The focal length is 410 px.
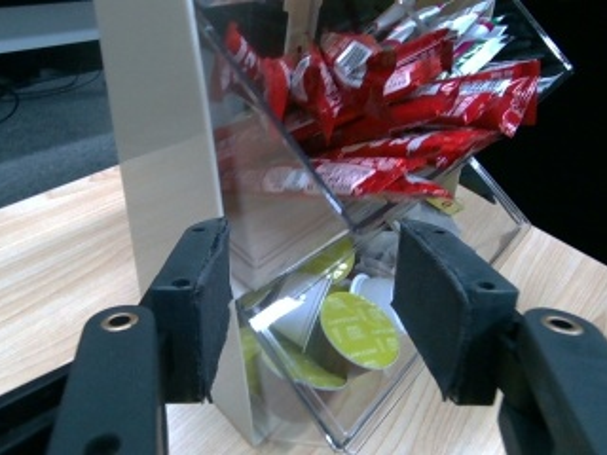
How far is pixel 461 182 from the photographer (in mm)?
378

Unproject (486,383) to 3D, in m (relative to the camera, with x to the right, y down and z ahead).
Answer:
(0.031, 0.027, 0.073)

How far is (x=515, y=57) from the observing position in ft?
0.95

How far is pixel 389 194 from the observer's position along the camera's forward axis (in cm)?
13.1

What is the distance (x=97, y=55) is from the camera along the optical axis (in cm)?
197.0

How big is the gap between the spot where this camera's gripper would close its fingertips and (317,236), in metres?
0.03

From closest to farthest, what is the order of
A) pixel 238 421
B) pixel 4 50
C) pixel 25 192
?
pixel 238 421, pixel 25 192, pixel 4 50

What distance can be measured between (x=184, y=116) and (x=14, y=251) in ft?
0.93

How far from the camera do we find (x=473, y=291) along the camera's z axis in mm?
70

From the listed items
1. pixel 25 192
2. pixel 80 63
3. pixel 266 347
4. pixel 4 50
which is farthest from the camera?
pixel 80 63

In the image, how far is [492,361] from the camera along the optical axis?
0.07 m

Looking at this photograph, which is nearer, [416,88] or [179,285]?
[179,285]

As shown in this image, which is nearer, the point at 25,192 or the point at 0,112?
the point at 25,192

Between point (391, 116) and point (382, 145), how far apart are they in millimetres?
13

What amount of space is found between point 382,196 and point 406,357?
14.9 centimetres

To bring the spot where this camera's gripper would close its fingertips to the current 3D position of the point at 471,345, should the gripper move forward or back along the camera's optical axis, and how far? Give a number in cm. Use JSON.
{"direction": "back", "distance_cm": 4.3}

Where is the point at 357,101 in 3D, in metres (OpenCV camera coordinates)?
(0.021, -0.049, 0.162)

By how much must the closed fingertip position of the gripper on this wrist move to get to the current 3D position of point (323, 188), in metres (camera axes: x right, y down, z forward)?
(0.005, -0.020, 0.015)

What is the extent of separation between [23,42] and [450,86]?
1854 mm

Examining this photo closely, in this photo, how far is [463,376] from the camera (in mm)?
72

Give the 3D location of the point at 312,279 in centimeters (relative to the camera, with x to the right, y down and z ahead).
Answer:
(0.5, 3.2, 25.5)

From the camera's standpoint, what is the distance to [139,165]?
7.62 inches

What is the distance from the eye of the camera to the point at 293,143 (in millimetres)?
131

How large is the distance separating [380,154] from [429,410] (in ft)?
0.77

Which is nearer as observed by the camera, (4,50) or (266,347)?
(266,347)

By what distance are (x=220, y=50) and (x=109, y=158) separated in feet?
5.07

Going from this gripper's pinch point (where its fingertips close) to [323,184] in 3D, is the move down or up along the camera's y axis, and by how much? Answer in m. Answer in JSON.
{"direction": "up", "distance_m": 0.021}
